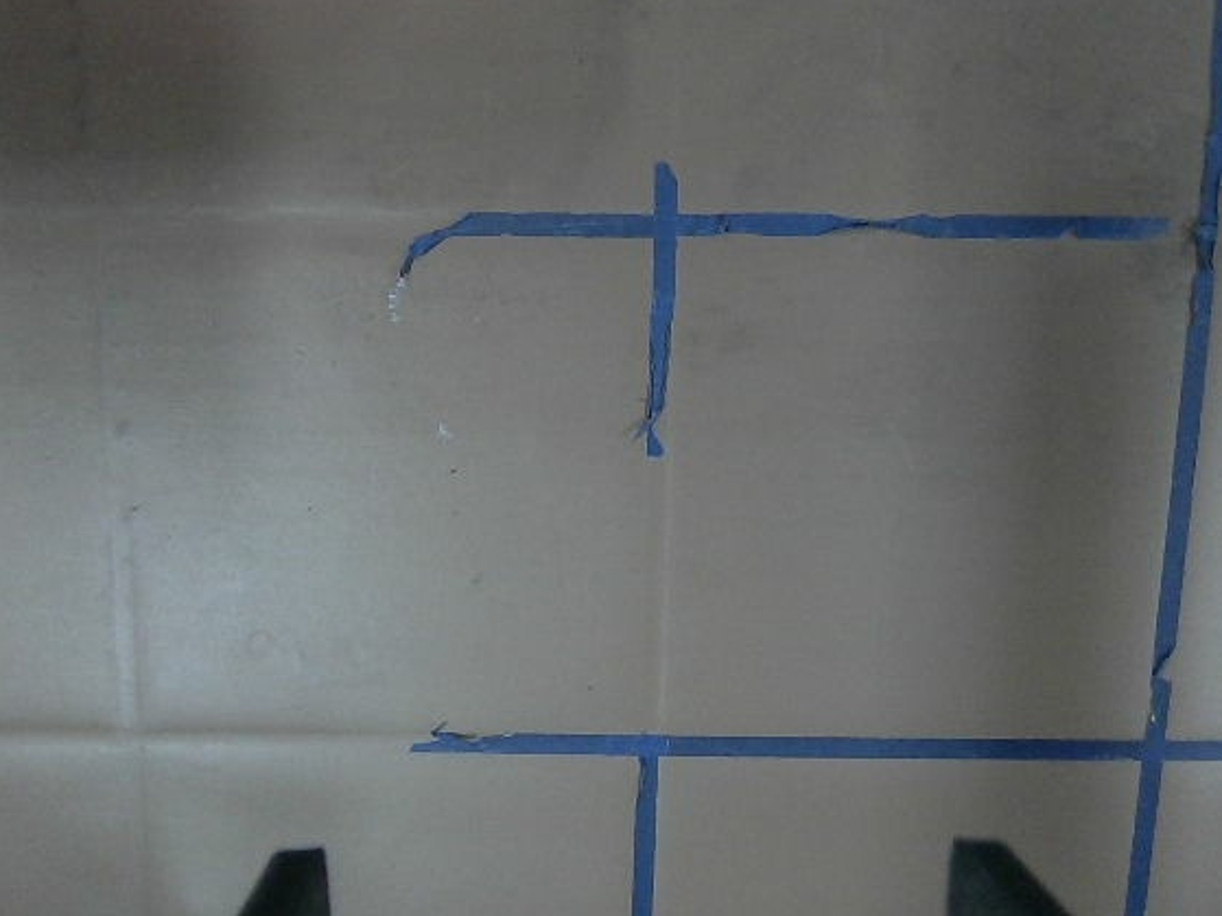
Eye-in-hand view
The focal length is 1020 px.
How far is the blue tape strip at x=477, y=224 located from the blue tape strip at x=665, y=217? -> Around 8 cm.
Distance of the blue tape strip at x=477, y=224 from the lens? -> Around 44 cm.
